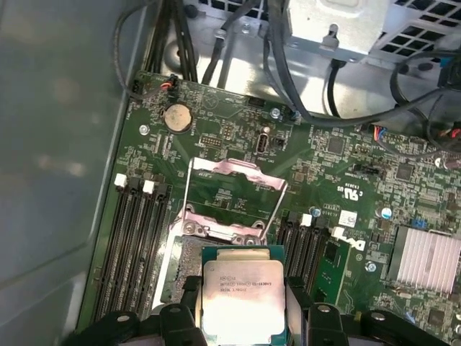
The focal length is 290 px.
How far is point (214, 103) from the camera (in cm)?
21.9
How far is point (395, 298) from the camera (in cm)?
22.3
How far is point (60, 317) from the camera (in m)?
0.198
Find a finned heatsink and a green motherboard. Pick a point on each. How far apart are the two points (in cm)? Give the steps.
Finned heatsink: at (425, 257), depth ≈ 21.2 cm
Green motherboard: at (356, 187), depth ≈ 22.2 cm
Gap in the image plane ≈ 7.1 cm
Depth gap = 22.2 − 21.2 = 1.0 cm
Distance = √(gap in the image plane² + depth gap²) = √(7.1² + 1.0²) = 7.2 cm
